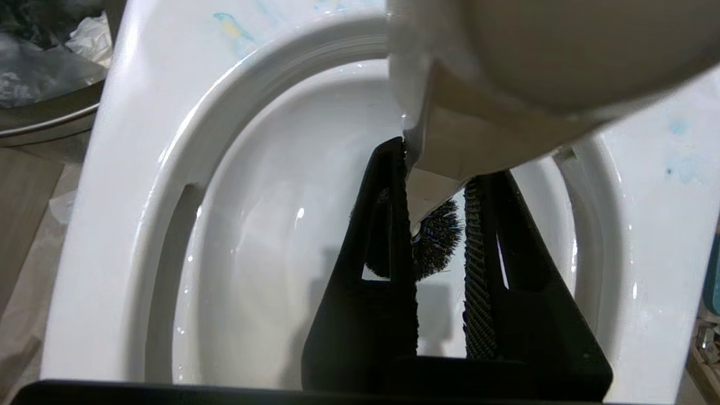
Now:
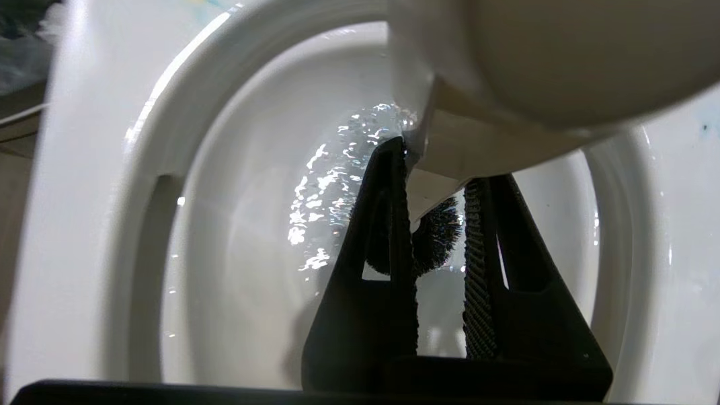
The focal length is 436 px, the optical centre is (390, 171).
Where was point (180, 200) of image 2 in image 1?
[200, 209]
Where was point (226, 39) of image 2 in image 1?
[256, 68]
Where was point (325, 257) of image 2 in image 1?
[326, 266]
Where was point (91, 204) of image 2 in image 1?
[128, 206]
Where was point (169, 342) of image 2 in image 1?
[180, 339]
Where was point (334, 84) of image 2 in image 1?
[344, 110]
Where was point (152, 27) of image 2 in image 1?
[194, 55]
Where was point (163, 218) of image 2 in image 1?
[184, 224]
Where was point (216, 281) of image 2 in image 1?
[224, 284]
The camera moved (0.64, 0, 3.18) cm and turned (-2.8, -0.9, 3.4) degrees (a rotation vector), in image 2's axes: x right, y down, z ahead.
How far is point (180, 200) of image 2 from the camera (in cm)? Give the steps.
Match in image 1: (200, 209)
Lens distortion: small
Without the rotation = (200, 209) rotated by (2.8, 0.9, -3.4) degrees = (211, 198)
Parallax in x = 211 - 180 = 31 px
Pixels from centre = 211 - 390 = -179 px
Depth = (focal length · move right - pixels from centre · move ahead) / parallax = (436 · 0.64 - (-179) · 3.18) / 31 = (279.04 - (-569.22)) / 31 = 848.26 / 31 = 27.4 cm
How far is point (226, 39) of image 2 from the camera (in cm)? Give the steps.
Match in image 1: (256, 68)
Lens distortion: small
Without the rotation = (256, 68) rotated by (2.8, 0.9, -3.4) degrees = (255, 54)
Parallax in x = 255 - 226 = 29 px
Pixels from centre = 255 - 390 = -135 px
Depth = (focal length · move right - pixels from centre · move ahead) / parallax = (436 · 0.64 - (-135) · 3.18) / 29 = (279.04 - (-429.3)) / 29 = 708.34 / 29 = 24.4 cm
